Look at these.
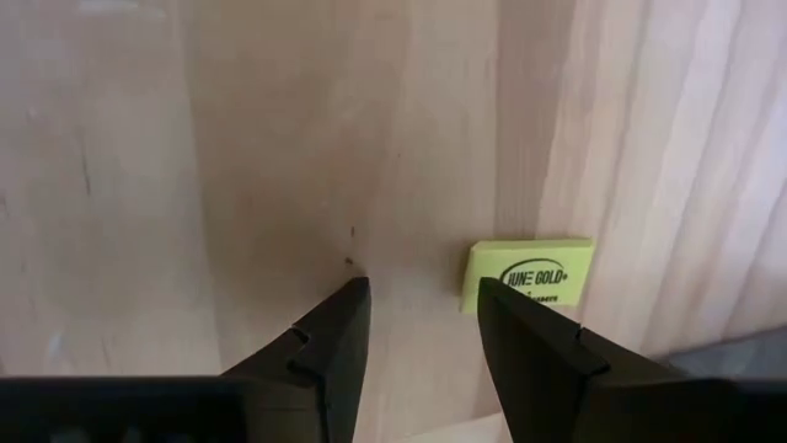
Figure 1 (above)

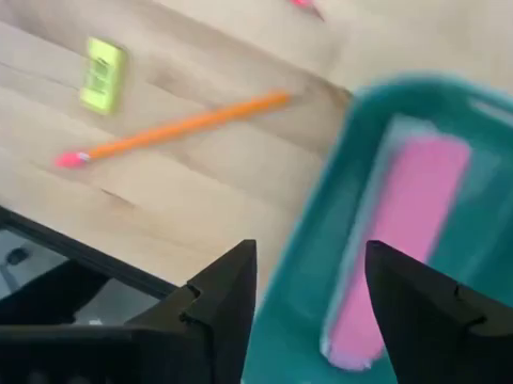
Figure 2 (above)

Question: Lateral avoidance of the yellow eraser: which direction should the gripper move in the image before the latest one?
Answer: Left

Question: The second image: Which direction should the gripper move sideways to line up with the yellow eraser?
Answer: Left

